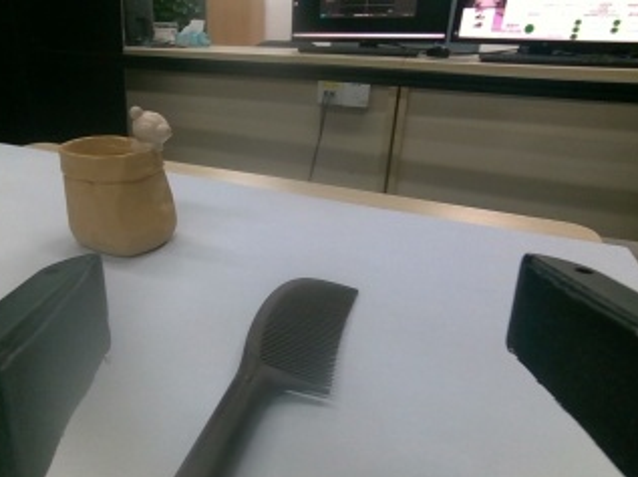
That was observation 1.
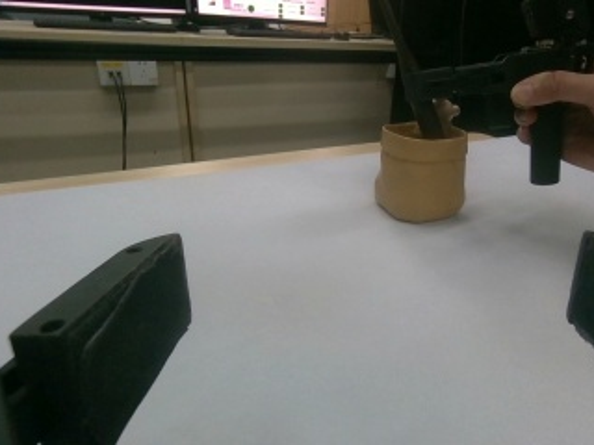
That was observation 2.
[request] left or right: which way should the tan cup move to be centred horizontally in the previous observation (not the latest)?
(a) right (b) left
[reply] a
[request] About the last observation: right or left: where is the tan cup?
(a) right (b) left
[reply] a
